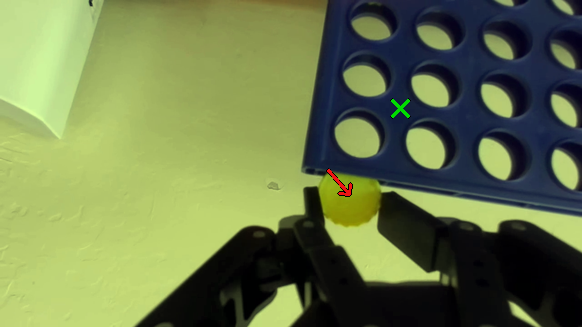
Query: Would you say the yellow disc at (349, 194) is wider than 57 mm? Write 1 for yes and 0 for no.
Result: 0
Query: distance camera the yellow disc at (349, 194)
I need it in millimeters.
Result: Looks like 157 mm.
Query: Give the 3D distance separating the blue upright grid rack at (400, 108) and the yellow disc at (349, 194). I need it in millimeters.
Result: Estimated: 51 mm.
